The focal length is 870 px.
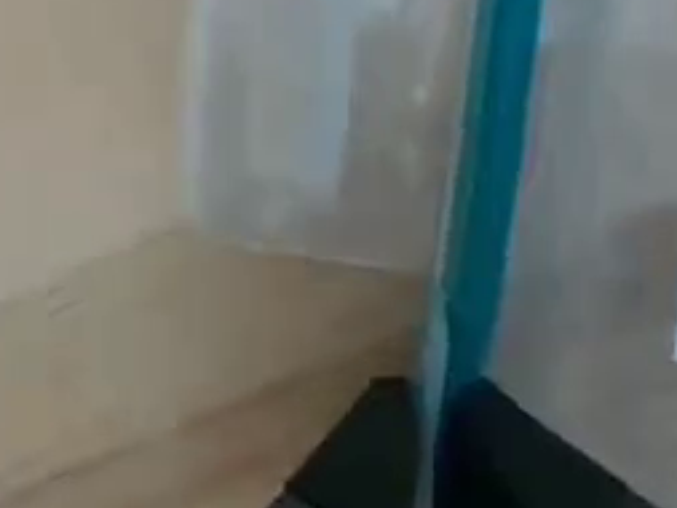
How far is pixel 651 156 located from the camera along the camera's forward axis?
0.309ft

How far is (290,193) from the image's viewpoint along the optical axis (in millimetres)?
95

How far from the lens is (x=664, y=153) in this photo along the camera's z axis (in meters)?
0.094

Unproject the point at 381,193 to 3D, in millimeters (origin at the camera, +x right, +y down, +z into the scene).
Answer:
(5, -7, 95)

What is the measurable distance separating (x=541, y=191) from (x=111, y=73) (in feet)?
0.157

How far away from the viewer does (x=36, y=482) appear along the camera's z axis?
0.335ft

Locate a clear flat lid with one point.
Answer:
(496,108)

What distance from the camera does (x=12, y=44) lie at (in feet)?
0.295

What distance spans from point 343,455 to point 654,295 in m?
0.042

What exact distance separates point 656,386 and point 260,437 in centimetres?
4.7

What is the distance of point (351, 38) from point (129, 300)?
0.037 m

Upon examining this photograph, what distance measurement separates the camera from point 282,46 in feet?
0.298

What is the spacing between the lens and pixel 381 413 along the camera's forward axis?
0.092 metres

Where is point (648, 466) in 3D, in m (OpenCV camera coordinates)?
(0.038, 0.026, 0.103)

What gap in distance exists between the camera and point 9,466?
0.102 meters
